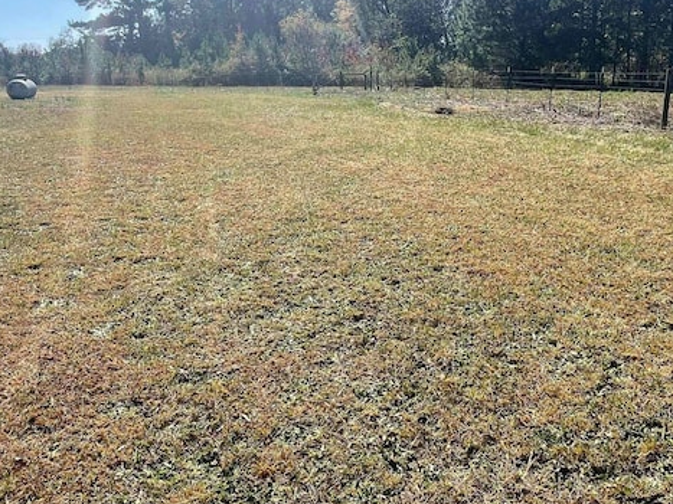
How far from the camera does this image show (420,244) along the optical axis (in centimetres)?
406

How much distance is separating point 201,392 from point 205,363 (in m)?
0.24

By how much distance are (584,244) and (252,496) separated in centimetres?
314

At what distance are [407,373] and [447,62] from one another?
27025mm

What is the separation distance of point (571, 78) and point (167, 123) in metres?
13.0

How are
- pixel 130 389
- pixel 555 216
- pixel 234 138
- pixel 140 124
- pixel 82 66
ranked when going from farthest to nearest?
pixel 82 66
pixel 140 124
pixel 234 138
pixel 555 216
pixel 130 389

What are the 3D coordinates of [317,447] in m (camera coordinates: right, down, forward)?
(-0.07, 0.74, 2.02)

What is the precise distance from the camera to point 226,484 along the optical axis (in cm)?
185

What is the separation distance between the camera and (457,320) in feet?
9.50

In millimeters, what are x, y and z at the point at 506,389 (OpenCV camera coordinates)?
(747, 604, 2291)

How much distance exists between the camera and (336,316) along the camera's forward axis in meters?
3.01

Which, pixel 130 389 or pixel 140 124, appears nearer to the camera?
pixel 130 389

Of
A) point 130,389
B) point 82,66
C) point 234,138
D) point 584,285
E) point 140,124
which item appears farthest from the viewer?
point 82,66

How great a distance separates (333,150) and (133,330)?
5.69m

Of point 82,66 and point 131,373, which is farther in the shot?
point 82,66

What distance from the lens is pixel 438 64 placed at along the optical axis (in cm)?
2606

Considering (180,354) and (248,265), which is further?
(248,265)

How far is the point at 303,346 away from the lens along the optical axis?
271cm

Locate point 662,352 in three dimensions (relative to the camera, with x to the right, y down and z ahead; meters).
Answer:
(1.58, 0.48, 2.50)

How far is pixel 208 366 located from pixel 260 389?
34cm

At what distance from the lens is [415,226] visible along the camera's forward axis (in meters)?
4.46

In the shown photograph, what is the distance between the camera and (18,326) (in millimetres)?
2959

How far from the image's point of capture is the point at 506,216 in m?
4.63
